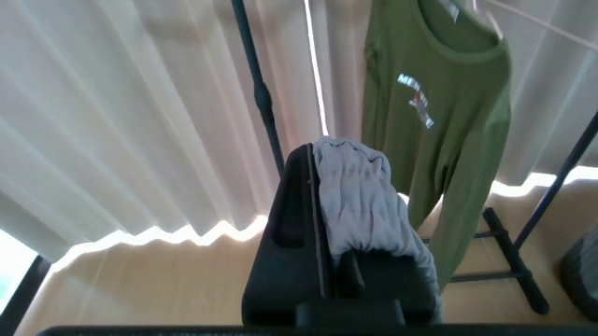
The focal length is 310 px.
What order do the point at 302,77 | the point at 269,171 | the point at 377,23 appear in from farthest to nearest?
1. the point at 269,171
2. the point at 302,77
3. the point at 377,23

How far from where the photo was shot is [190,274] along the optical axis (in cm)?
123.8

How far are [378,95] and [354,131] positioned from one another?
0.25 meters

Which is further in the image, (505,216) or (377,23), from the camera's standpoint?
(505,216)

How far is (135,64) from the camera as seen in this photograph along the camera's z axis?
0.79 meters

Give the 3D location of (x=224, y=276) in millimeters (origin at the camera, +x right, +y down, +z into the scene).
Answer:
(-282, 438, 1206)

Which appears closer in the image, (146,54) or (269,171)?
(146,54)

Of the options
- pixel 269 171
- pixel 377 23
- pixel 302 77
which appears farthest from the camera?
pixel 269 171

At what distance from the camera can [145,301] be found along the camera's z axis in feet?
3.90

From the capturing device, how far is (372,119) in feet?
2.60

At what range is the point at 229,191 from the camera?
3.872 feet

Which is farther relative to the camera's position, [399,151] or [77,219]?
[77,219]

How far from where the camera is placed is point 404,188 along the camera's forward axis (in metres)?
0.79

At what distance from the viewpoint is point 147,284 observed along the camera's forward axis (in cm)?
124.0

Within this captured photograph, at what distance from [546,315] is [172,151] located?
1296mm

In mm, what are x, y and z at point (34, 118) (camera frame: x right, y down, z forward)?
(-768, -145, 884)

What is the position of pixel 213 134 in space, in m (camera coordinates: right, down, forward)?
(-0.263, -0.105, 0.975)

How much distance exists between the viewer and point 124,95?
0.85 m

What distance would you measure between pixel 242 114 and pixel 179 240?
0.75 meters

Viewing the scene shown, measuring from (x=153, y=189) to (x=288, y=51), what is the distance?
29.20 inches

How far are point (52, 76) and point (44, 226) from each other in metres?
0.82

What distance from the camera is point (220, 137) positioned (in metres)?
0.99

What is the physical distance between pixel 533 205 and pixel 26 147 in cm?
181.6
